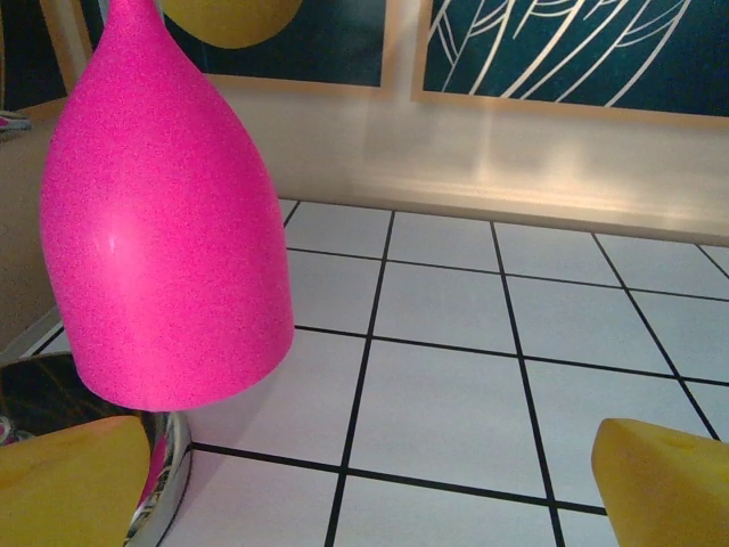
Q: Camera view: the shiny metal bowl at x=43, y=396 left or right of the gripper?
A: left
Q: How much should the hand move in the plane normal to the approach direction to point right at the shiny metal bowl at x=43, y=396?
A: left 17 cm, down 8 cm
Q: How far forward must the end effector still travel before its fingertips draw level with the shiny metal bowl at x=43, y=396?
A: 11 cm
